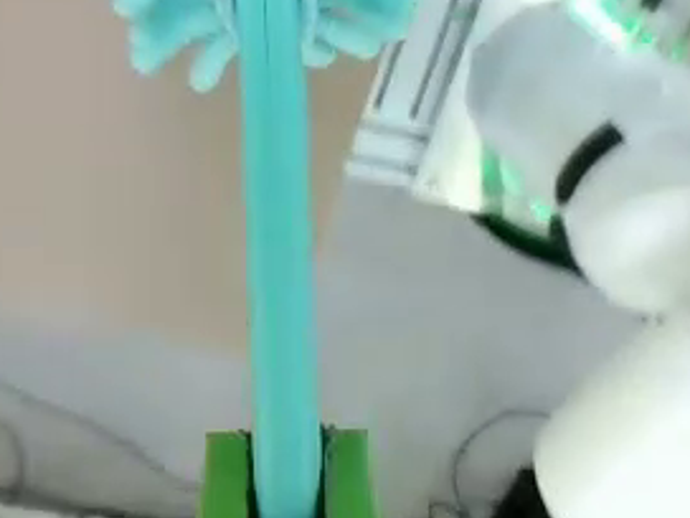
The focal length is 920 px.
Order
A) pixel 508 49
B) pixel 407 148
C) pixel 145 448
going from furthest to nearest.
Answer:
pixel 145 448, pixel 407 148, pixel 508 49

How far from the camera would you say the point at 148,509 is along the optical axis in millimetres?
1971

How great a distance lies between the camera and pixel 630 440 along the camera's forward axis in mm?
406

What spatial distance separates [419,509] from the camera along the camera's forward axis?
2045mm

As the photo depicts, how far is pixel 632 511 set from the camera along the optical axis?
0.405 meters

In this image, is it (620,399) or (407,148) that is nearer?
(620,399)

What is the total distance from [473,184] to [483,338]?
1.086m

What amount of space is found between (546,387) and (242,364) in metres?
0.631

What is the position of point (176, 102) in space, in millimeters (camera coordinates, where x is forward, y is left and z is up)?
(524, 97, 91)

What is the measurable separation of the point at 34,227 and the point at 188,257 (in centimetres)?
10.2

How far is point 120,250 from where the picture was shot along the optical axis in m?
0.577

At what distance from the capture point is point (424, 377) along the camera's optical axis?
181.7 cm

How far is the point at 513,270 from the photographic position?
169.6cm

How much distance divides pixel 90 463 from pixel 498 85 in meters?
1.498

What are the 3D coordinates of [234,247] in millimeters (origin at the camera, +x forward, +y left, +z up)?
(588, 70, 7)

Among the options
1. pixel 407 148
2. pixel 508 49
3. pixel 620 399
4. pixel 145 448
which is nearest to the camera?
pixel 620 399

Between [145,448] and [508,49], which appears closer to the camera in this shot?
[508,49]

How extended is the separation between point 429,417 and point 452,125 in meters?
1.261

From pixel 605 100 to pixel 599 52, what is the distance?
0.054 m

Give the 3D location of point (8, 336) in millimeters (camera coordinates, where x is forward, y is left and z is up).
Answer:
(1666, 634, -151)

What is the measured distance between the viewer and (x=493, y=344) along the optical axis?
1.792 meters

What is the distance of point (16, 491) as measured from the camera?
1.902 metres
